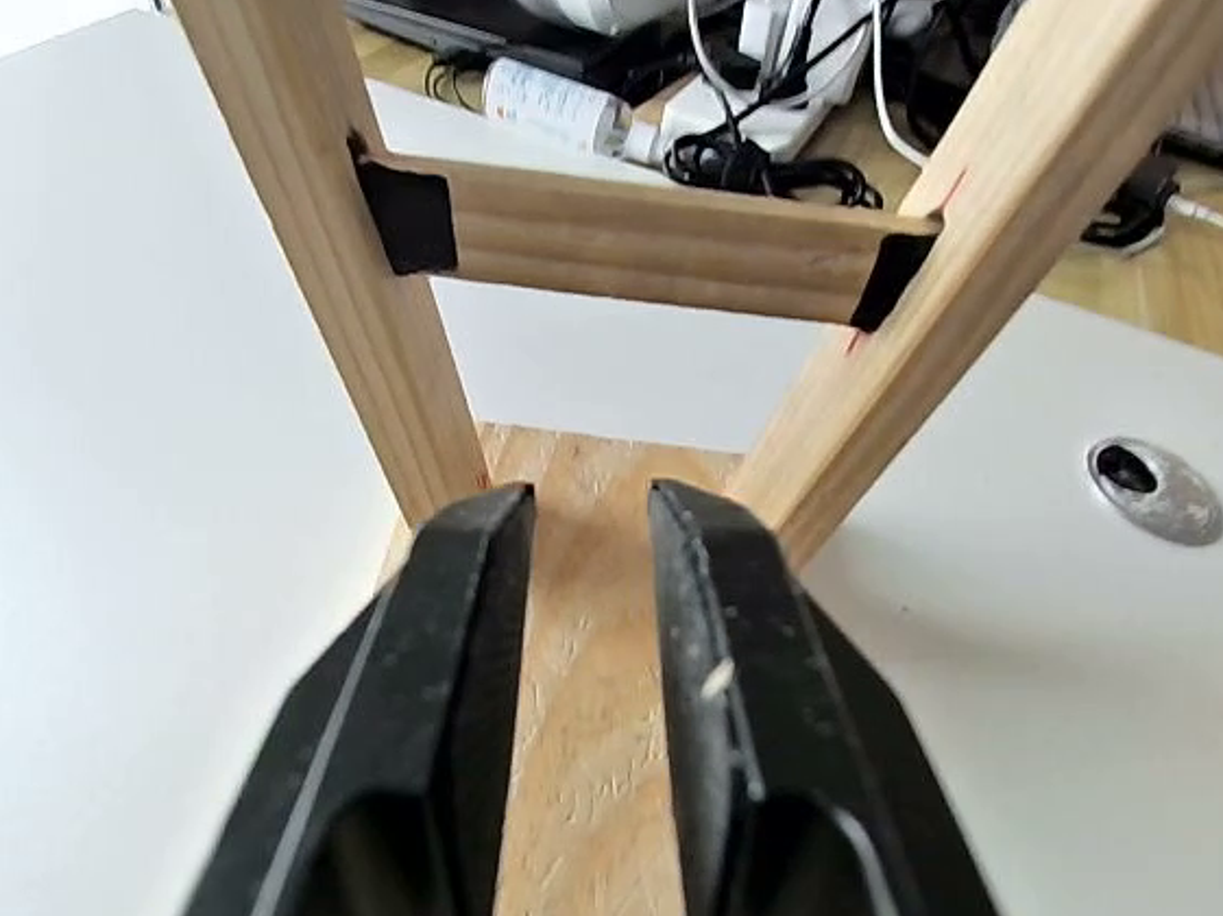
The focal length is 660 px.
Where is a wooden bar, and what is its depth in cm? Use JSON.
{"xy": [1149, 9], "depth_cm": 8.7}
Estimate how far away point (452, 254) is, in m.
0.125
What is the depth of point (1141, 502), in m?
0.279
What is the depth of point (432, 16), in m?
0.511
